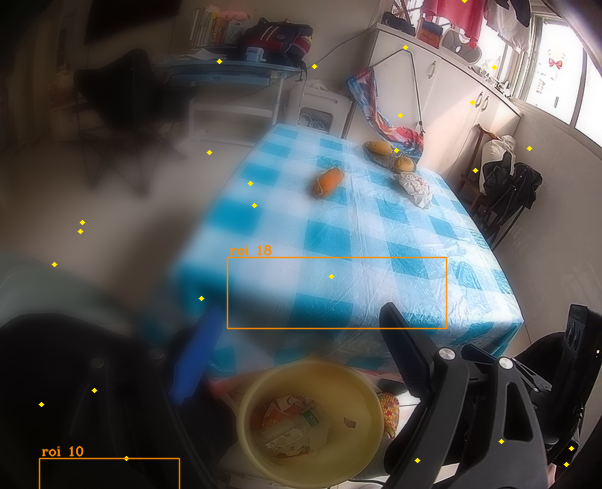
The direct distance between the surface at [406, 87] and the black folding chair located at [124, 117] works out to 142.9 centimetres.
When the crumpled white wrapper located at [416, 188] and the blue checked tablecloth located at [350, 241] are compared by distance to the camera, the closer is the blue checked tablecloth.
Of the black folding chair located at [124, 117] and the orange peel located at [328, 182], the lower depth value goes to the orange peel.
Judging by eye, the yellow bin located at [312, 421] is 38.6 centimetres from the camera.
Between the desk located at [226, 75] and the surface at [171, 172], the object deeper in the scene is the surface at [171, 172].
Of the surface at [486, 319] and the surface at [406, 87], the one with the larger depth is the surface at [406, 87].
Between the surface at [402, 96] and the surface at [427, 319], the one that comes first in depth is the surface at [427, 319].
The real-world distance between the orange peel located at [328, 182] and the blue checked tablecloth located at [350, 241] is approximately 10.6 centimetres.
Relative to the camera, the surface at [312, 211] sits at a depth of 29.9 centimetres.
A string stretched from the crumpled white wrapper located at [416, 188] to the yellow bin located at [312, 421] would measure 52.3 centimetres.
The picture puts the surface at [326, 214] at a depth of 30.1 centimetres.
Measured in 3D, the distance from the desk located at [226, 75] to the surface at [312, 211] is 105.4 centimetres.
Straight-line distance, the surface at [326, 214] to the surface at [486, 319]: 26.4 centimetres.
